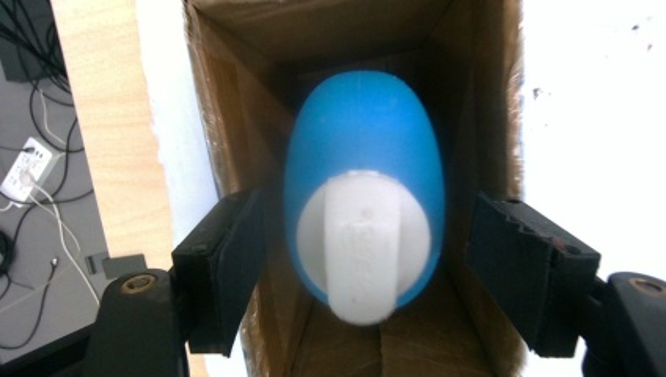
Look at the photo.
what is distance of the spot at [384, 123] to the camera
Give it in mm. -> 103 millimeters
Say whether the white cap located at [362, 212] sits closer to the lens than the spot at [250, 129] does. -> yes
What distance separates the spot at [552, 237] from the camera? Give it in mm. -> 69 millimeters
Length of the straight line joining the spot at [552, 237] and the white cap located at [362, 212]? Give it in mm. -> 39 millimeters
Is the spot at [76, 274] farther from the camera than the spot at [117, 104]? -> yes
